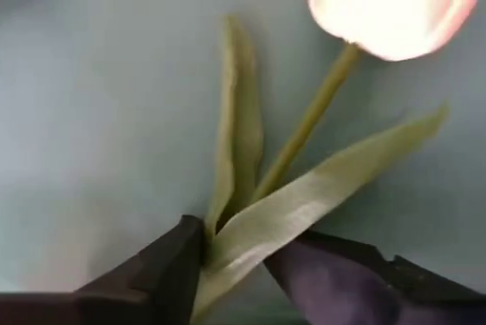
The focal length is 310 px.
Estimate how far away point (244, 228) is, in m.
0.087
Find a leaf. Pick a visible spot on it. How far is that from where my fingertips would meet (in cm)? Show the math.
Where the fingertips would meet: at (256, 228), depth ≈ 11.0 cm
Leaf: at (241, 132), depth ≈ 9.0 cm
Forward = object depth - fingertip depth = 9.0 - 11.0 = -2.0 cm
Right of the fingertips ≈ -0.6 cm
Down from the fingertips ≈ -3.1 cm
Straight-line distance = sqrt(forward^2 + right^2 + down^2) = sqrt((-2.0)^2 + (-0.6)^2 + (-3.1)^2) = 3.7 cm
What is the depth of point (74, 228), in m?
0.115
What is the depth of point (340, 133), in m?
0.087
